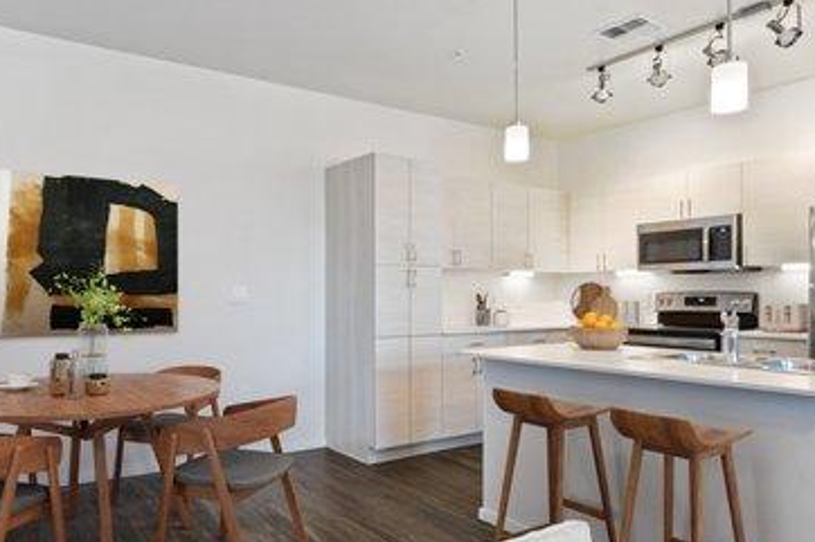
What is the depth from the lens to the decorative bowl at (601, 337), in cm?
314.9
